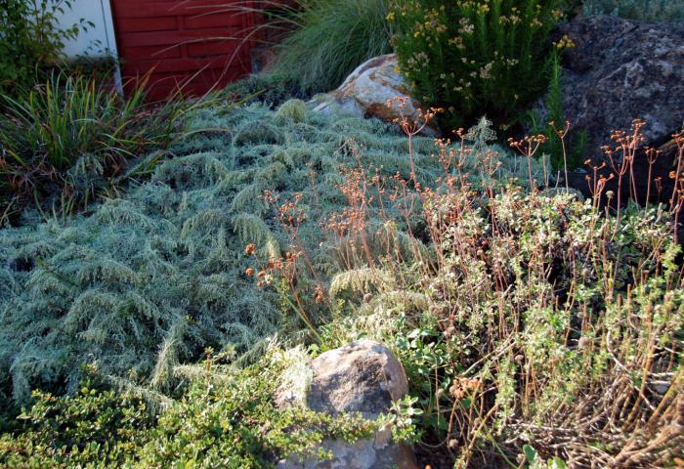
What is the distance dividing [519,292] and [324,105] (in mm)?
3166

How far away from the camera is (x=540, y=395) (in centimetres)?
223

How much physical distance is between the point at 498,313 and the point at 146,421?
146 cm

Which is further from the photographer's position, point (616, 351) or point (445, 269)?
point (445, 269)

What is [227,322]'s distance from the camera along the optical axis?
2908mm

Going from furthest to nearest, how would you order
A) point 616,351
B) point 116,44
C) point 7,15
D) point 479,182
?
point 116,44 → point 7,15 → point 479,182 → point 616,351

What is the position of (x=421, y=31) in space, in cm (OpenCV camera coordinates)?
(59, -150, 463)

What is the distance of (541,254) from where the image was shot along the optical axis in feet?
8.00

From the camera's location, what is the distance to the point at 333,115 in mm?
4785

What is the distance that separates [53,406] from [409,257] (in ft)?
5.70

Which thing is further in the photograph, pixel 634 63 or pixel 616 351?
pixel 634 63

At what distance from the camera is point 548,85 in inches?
183

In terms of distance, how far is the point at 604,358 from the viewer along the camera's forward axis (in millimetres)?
1965

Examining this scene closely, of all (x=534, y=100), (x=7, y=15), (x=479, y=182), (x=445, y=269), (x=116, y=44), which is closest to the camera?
(x=445, y=269)

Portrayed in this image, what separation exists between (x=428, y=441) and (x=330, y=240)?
4.17 feet

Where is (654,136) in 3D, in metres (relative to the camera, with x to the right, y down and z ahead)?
(2.02, -0.64, 4.04)

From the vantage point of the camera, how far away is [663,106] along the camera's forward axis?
4.13 metres

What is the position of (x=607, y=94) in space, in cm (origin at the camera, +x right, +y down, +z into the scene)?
(185, -98, 436)

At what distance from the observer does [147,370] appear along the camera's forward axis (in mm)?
2676

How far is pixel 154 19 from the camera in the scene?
728cm

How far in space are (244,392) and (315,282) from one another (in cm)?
91

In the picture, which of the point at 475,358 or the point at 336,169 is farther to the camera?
the point at 336,169

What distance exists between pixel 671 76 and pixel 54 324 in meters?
4.05
